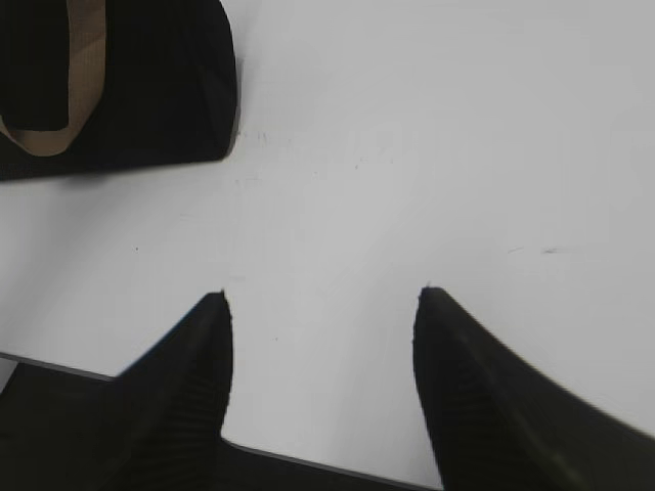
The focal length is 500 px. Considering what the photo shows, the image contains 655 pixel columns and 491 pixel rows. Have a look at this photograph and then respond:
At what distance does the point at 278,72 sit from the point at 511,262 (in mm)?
298

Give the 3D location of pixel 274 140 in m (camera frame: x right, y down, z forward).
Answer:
(-0.050, -0.079, 0.460)

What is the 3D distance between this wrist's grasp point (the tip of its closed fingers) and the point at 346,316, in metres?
0.240

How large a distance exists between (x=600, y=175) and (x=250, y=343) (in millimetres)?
316

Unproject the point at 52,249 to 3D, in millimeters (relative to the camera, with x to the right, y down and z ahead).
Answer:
(-219, 18, 401)

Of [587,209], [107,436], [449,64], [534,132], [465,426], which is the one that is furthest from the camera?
[449,64]

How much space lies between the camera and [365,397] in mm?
325

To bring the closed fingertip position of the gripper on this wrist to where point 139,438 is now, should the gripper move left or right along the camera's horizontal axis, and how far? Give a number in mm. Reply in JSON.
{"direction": "left", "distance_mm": 23}

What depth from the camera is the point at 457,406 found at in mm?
92

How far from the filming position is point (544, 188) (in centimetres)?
41.7

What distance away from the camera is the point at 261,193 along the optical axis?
42.5cm

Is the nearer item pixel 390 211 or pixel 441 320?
pixel 441 320

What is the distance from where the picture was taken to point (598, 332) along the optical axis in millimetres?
345

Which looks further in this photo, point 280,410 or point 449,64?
point 449,64

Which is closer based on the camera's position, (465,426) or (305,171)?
(465,426)

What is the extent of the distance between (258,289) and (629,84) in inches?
15.90

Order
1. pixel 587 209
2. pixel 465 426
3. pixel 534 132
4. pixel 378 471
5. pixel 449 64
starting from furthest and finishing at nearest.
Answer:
pixel 449 64 → pixel 534 132 → pixel 587 209 → pixel 378 471 → pixel 465 426

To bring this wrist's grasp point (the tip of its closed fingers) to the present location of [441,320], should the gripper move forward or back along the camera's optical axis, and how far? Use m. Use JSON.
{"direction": "back", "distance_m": 0.020}

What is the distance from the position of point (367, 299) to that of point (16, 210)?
0.996 ft

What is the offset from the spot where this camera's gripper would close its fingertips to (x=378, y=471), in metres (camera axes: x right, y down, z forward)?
(0.030, 0.120, 0.180)

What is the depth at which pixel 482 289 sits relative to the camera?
366 mm

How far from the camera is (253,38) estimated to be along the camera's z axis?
55.0cm

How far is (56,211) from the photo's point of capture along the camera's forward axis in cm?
42.2

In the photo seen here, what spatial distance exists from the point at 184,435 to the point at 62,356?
1.031ft

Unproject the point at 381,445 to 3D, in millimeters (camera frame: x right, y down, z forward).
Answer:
(31, 134, 309)

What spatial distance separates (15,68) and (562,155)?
43.9cm

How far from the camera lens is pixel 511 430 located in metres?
0.068
